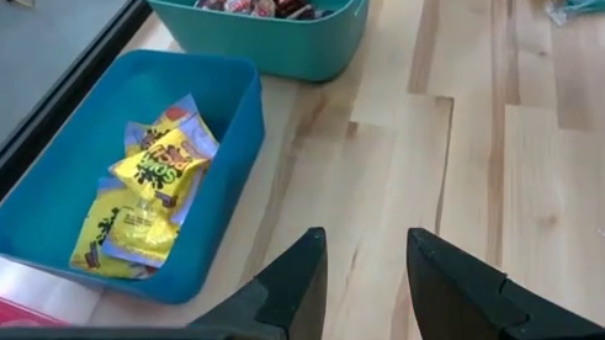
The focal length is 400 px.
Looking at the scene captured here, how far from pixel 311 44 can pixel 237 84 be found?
0.228ft

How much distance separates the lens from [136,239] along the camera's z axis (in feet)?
0.954

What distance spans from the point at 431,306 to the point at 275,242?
8.62 inches

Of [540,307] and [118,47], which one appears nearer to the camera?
[540,307]

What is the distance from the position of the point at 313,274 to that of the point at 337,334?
0.643 ft

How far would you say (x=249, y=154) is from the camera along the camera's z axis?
324mm

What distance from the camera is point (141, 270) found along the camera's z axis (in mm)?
287

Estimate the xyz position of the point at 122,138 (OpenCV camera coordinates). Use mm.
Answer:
(-151, -26, 348)

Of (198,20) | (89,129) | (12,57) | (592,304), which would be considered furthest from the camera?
(12,57)

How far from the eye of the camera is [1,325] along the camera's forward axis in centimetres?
28.0

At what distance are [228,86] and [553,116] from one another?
27.6 cm

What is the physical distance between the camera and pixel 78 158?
0.310 metres

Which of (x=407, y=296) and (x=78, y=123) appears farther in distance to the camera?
(x=78, y=123)

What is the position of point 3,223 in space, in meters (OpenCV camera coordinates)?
(-0.188, 0.034, 0.262)

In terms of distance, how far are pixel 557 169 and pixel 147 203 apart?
30.8 cm

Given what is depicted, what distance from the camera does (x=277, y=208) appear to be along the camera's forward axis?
312mm

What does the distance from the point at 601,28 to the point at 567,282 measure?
0.919 ft

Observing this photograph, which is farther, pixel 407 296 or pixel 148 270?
pixel 148 270

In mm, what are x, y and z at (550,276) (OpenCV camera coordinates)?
(164, 71, 251)

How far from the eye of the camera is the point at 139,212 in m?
0.298

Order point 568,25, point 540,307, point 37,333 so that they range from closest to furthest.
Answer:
point 37,333, point 540,307, point 568,25

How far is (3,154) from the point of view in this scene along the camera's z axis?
363 millimetres

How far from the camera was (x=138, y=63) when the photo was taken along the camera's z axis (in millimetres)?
344
